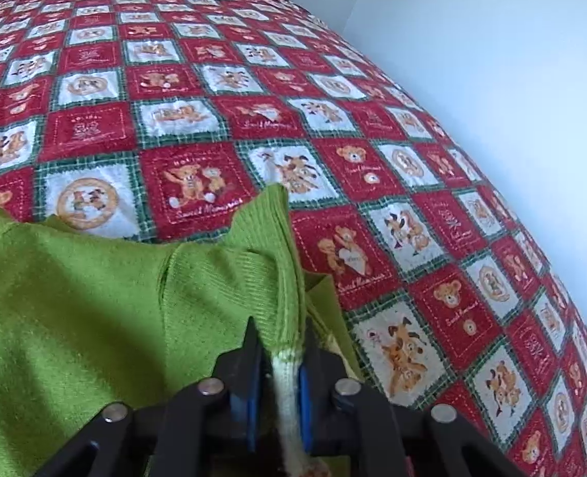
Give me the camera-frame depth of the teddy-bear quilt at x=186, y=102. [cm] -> 30.6 cm.
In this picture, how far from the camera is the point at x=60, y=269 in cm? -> 14.0 cm.
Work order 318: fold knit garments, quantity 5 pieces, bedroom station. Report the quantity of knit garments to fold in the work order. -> The work order lists 5 pieces to fold.
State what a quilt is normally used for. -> keeping warm in bed
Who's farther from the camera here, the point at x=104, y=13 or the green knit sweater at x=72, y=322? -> The point at x=104, y=13.
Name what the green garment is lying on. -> a patchwork-patterned teddy bear quilt
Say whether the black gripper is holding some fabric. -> Yes, the black gripper is holding some fabric.
